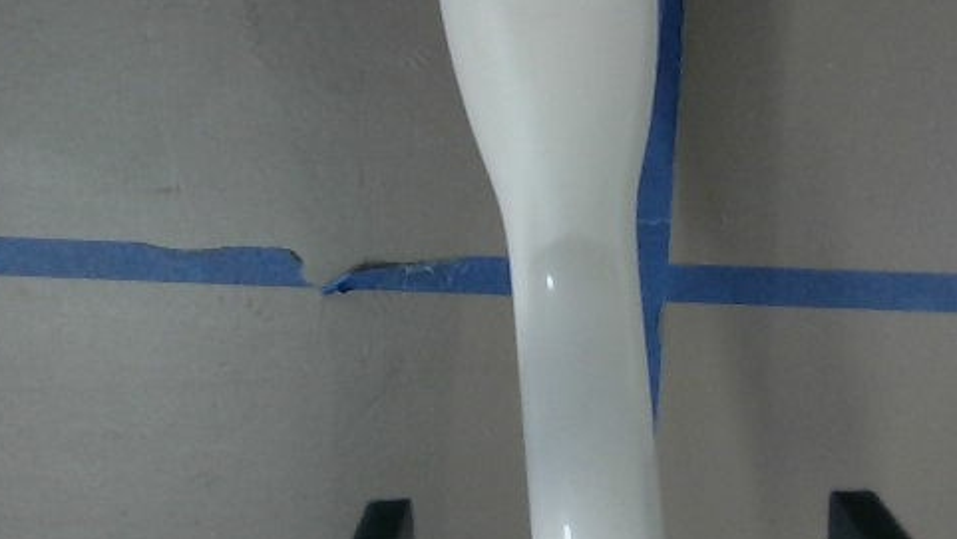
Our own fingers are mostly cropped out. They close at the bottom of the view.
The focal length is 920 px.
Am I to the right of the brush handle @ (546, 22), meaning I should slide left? Yes
